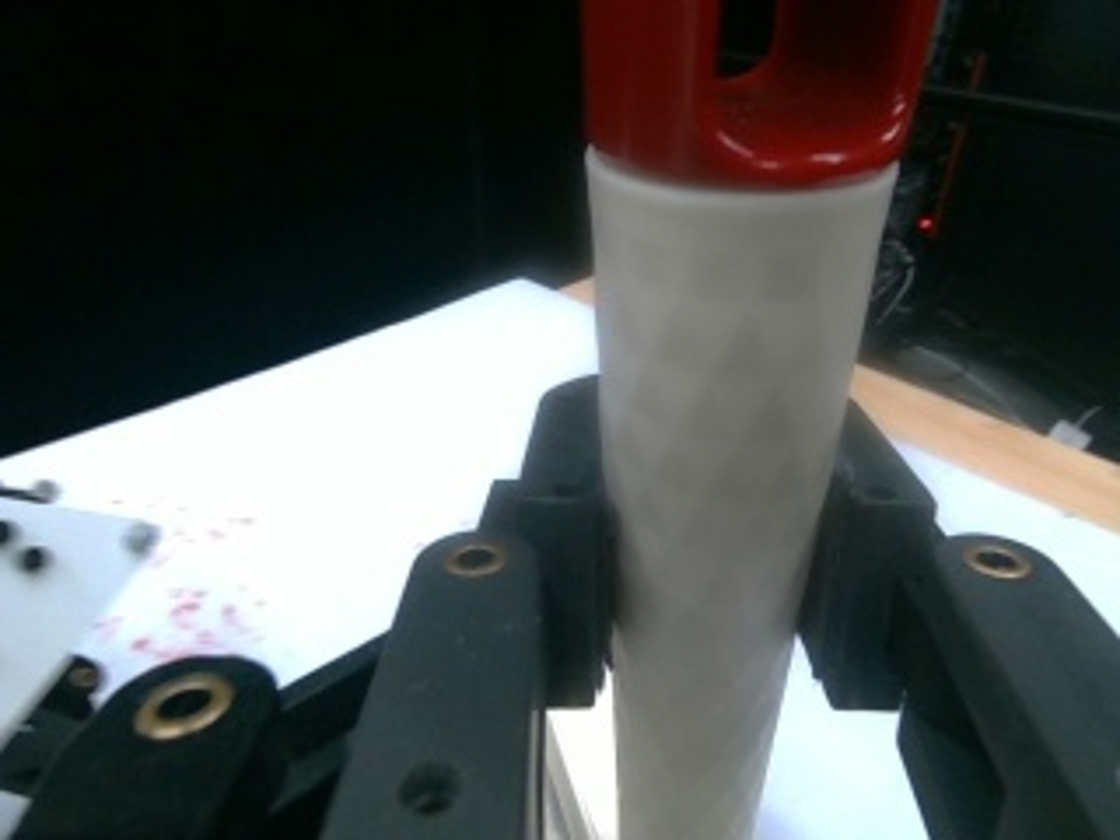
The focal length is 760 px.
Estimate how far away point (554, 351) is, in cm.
48.3
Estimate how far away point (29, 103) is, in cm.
74.3
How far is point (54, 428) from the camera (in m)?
0.86
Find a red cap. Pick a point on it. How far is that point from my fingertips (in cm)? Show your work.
Where the fingertips would meet: at (688, 464), depth ≈ 11.2 cm
Red cap: at (796, 124), depth ≈ 5.9 cm
Ahead = object depth - fingertip depth = 5.9 - 11.2 = -5.3 cm
Right of the fingertips ≈ 0.4 cm
Down from the fingertips ≈ -2.9 cm
Straight-line distance = √(ahead² + right² + down²) = √((-5.3)² + 0.4² + (-2.9)²) = 6.1 cm
